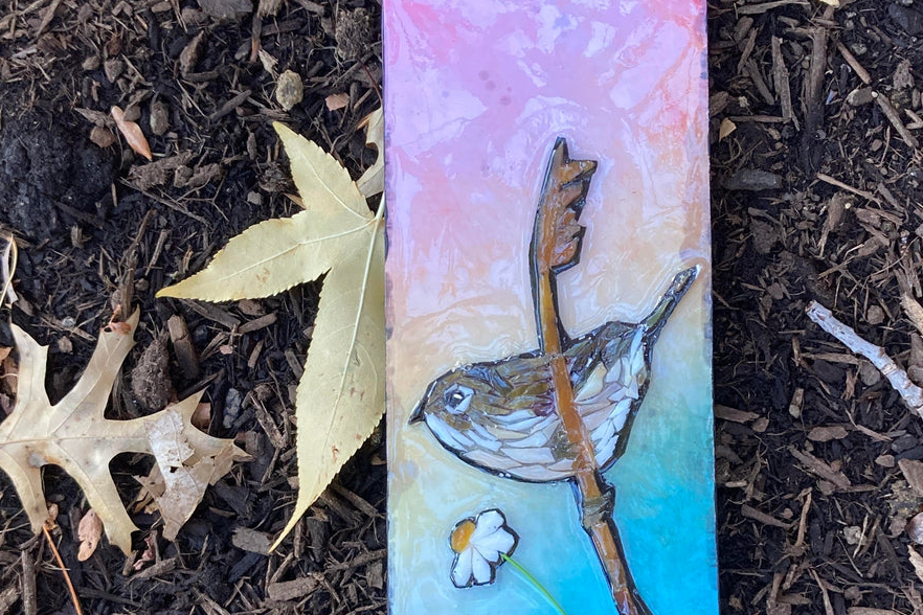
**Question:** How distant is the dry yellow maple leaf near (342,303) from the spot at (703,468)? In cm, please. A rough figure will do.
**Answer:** 12 centimetres

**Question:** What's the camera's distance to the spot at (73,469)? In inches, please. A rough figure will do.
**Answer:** 15 inches

